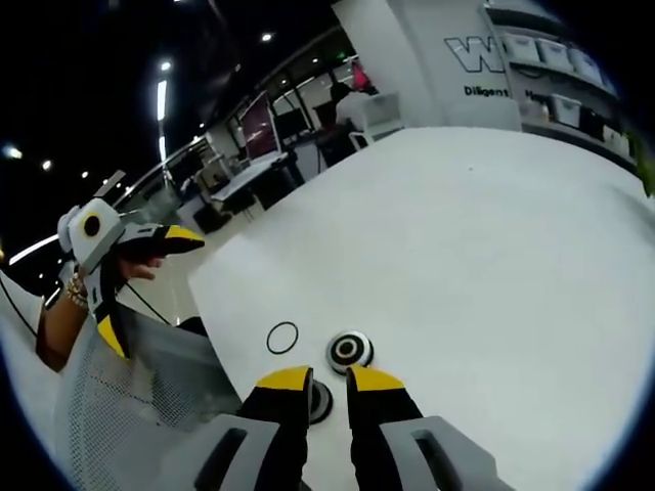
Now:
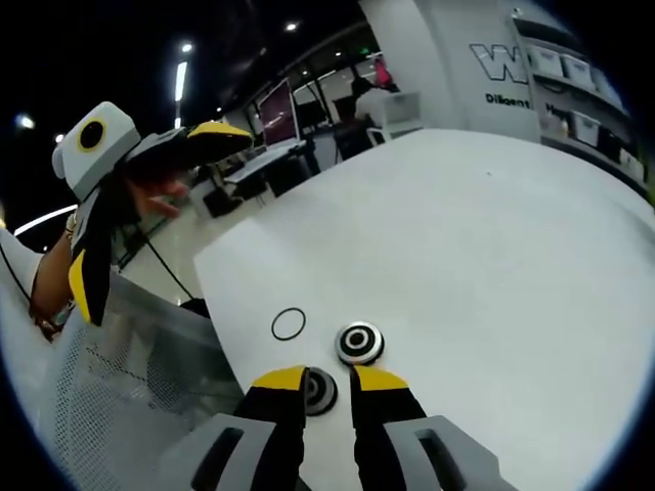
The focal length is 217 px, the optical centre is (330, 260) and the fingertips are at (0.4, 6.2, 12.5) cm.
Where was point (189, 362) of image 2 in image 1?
[192, 381]
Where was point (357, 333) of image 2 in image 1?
[346, 343]
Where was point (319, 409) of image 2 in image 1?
[316, 418]
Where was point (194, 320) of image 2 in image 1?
[194, 340]
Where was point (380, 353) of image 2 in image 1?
[370, 360]
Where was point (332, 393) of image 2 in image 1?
[326, 401]
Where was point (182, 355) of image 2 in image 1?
[184, 375]
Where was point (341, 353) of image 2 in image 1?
[332, 362]
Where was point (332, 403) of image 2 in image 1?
[327, 412]
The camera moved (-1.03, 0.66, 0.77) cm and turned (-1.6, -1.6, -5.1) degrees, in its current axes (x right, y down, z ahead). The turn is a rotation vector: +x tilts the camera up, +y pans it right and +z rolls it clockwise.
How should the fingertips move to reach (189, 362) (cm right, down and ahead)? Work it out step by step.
Match in image 1: (192, 381)
Lens distortion: too large to triangulate
Depth ≈ 21.9 cm
Right of the camera ≈ -18.6 cm
Down from the camera ≈ 13.6 cm
Offset = (right, down, depth) − fingertips = (-18.6, 13.6, 21.9) − (0.4, 6.2, 12.5) = (-19.0, 7.4, 9.4) cm
Between the fingers? no
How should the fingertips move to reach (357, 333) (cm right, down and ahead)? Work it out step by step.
Match in image 1: (346, 343)
Lens distortion: too large to triangulate
Depth ≈ 18.0 cm
Right of the camera ≈ 2.4 cm
Down from the camera ≈ 6.4 cm
Offset = (right, down, depth) − fingertips = (2.4, 6.4, 18.0) − (0.4, 6.2, 12.5) = (2.0, 0.2, 5.5) cm
Between the fingers? no
